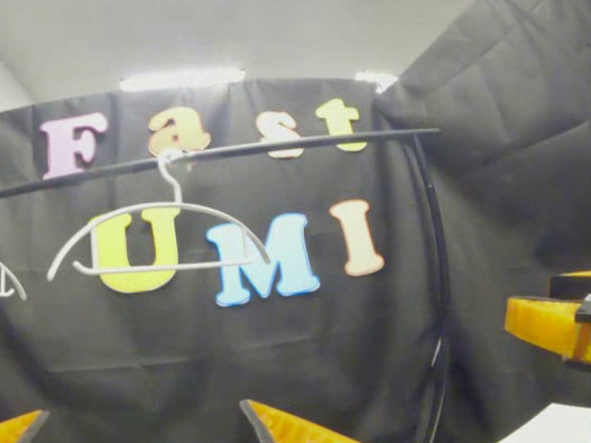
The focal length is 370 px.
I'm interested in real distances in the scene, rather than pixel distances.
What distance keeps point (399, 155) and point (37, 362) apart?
159.2cm

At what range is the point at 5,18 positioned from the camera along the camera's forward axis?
4.743ft

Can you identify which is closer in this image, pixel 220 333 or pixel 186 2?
pixel 220 333

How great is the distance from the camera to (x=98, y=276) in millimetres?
1009

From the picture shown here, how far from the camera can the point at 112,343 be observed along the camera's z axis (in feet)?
3.113

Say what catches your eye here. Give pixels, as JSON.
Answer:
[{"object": "black rail", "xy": [199, 155]}]

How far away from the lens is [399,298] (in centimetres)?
121.9

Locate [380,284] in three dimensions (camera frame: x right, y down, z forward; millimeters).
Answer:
(312, 235, 1228)

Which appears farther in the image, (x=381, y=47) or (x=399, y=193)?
(x=381, y=47)

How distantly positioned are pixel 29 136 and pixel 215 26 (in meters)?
1.762

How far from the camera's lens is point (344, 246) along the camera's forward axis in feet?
4.131

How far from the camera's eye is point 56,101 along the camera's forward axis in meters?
1.185

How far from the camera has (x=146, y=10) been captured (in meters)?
1.899

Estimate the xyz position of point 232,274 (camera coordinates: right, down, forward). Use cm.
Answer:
(-19.7, 19.1, 112.5)

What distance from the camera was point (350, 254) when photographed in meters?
1.246

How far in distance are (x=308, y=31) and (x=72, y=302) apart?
8.692 feet

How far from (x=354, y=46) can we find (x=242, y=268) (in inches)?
98.99

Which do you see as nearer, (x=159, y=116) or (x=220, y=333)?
(x=220, y=333)
